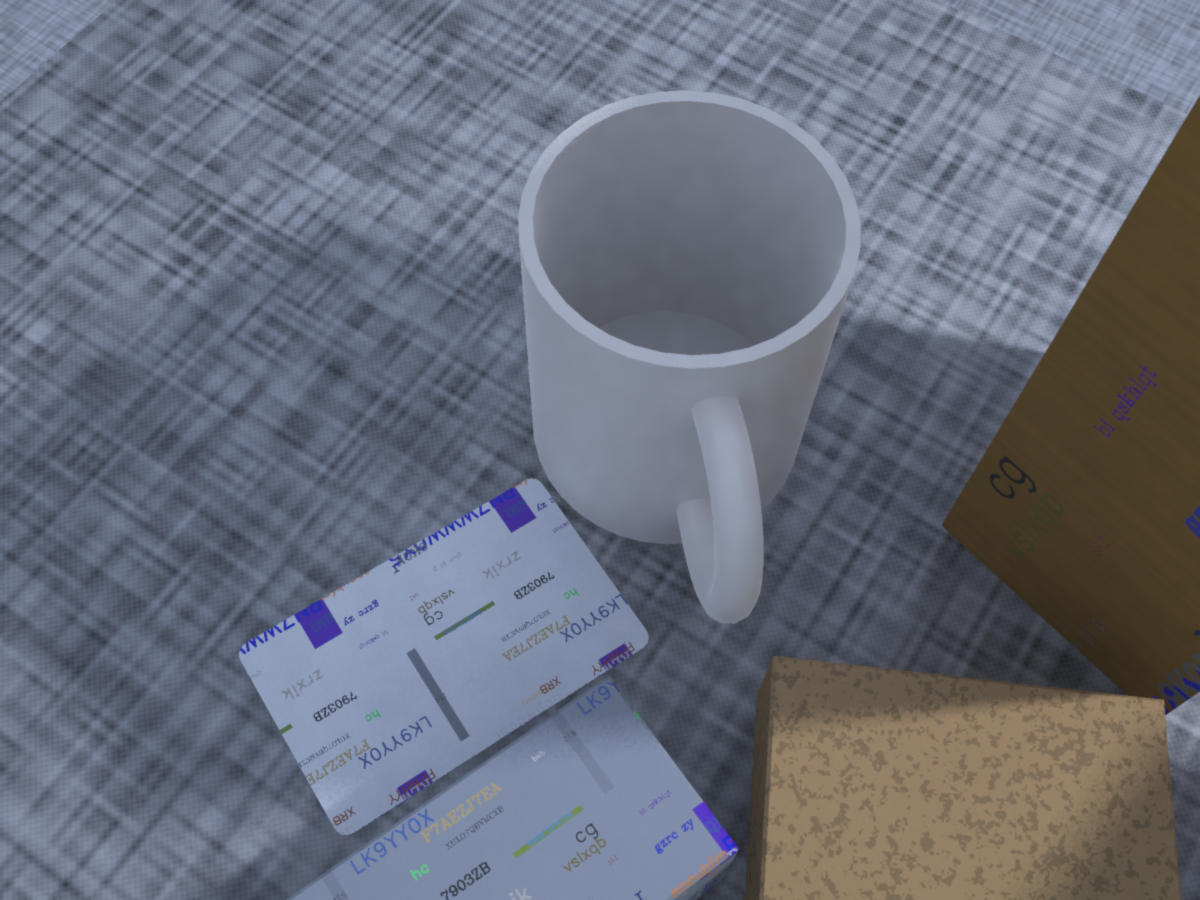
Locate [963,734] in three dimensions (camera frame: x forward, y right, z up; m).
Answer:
(0.276, 0.077, -0.060)

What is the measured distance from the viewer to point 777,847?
265 mm

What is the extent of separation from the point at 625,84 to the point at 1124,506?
20.7 centimetres

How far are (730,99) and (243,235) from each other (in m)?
0.158

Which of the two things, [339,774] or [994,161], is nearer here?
[339,774]

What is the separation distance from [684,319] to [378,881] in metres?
0.171

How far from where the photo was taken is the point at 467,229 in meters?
0.374

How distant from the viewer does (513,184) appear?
381mm

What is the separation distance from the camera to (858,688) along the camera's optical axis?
0.281 m

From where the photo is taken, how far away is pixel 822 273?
293 millimetres

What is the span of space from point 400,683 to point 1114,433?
0.556ft

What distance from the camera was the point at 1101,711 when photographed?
0.915 ft

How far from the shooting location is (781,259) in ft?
1.029

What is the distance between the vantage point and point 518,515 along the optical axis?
13.06 inches

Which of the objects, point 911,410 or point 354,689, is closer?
point 354,689

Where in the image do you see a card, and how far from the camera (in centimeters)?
(440, 653), 31.5 centimeters

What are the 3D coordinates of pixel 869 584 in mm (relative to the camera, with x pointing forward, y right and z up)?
(325, 67, -34)

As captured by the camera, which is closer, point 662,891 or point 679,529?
point 662,891
